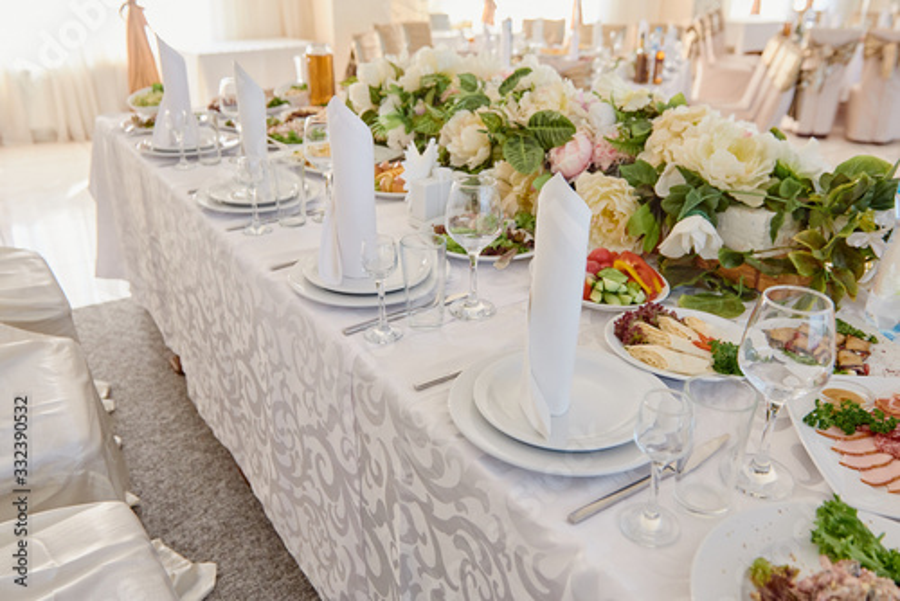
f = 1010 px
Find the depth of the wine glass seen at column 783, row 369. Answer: 98.5 cm
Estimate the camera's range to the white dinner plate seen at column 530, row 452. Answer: 102.6 cm
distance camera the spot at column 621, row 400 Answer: 110.2 cm
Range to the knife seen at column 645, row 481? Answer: 101.1 cm
